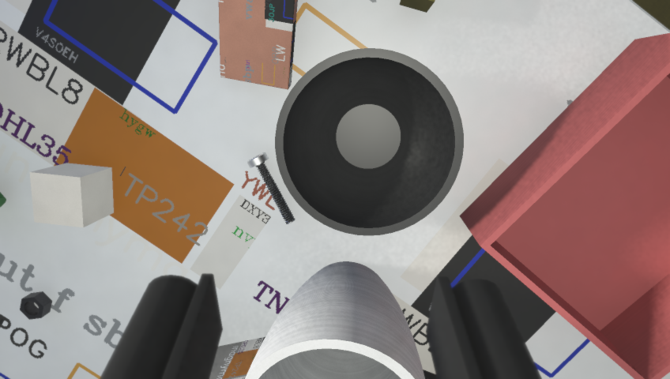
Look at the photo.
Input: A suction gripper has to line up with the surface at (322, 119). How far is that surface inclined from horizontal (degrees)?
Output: About 47°.
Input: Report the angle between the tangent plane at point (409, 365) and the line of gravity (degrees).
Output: About 1°.
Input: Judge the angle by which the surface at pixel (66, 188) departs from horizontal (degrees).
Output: About 0°.
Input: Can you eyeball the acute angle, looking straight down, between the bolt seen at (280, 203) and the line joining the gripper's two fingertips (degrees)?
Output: About 62°.
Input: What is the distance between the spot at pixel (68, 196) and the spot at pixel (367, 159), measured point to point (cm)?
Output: About 21.1 centimetres.
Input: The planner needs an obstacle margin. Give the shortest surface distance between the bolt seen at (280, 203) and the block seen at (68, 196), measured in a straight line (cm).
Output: About 10.9 centimetres.
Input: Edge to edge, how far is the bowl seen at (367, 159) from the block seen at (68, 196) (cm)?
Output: About 14.3 centimetres.
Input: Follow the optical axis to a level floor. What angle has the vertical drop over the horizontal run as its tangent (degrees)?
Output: About 76°.
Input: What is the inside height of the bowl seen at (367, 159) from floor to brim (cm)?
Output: About 5.1 centimetres.
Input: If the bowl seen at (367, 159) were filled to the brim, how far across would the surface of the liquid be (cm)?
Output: About 10.2 centimetres.
